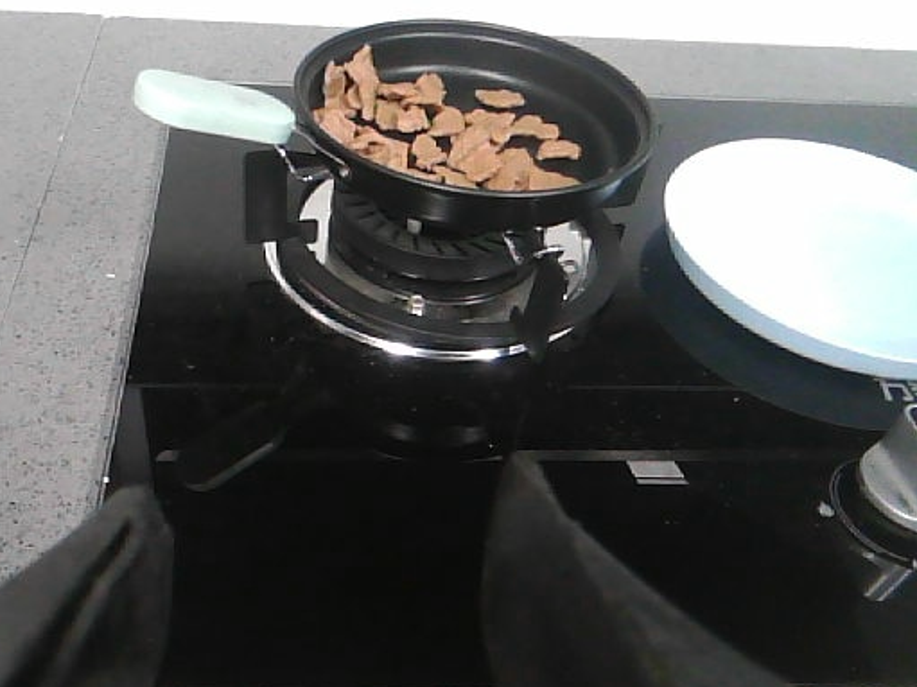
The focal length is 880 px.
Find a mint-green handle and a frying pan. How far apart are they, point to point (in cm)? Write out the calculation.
Mint-green handle: pixel (191, 103), depth ≈ 32.2 cm
Frying pan: pixel (602, 112), depth ≈ 42.9 cm
Offset in the image plane ≈ 18.2 cm
Depth offset = 42.9 - 32.2 = 10.7 cm
Distance = √(offset in the image plane² + depth offset²) = √(18.2² + 10.7²) = 21.1 cm
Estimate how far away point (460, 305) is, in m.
0.41
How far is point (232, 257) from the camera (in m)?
0.45
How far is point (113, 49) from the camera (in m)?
0.61
